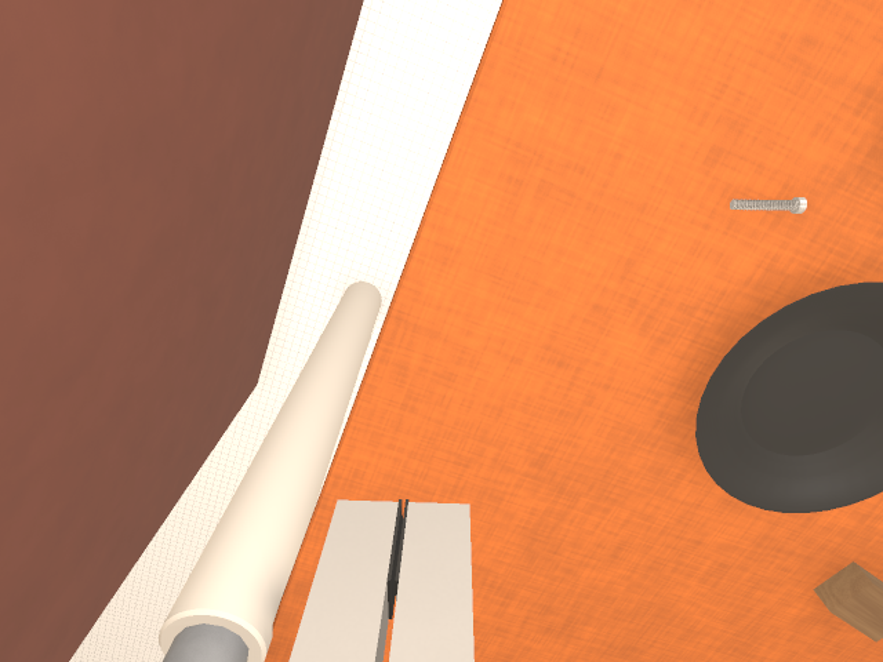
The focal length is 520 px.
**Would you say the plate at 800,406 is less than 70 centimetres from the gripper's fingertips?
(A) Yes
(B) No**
A

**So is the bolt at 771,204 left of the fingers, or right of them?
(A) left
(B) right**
B

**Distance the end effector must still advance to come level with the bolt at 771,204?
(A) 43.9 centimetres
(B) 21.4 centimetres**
B

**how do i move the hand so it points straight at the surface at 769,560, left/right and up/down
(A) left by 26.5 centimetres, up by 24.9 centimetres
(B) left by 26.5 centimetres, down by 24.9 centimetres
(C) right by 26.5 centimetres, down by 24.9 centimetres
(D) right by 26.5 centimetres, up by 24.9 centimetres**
C

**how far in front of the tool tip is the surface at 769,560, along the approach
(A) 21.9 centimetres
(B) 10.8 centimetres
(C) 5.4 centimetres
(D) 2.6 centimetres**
A

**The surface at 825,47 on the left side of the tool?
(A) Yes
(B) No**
B

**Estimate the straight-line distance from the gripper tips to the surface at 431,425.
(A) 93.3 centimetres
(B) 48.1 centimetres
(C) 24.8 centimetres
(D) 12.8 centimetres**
C

